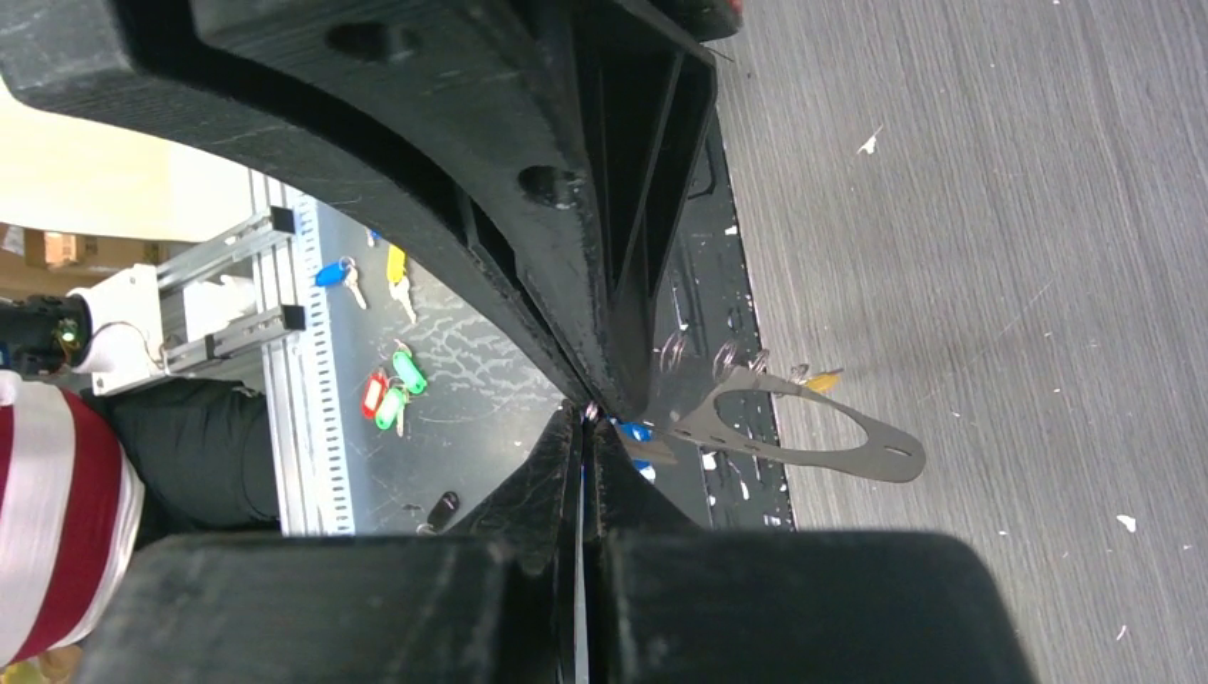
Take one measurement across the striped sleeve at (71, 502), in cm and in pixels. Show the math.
True span ≈ 31.9 cm
Endpoints: (71, 392), (71, 643)
Apparent span = 643 − 392 = 251 px
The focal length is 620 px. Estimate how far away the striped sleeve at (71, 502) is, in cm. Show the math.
Distance = focal length × true span ÷ apparent span = 620 × 31.9 ÷ 251 = 78.8 cm
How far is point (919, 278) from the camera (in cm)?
40.8
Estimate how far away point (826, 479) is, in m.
0.436
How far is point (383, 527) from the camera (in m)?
0.642
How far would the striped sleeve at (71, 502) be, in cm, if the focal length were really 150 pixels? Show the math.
Distance = focal length × true span ÷ apparent span = 150 × 31.9 ÷ 251 = 19.1 cm
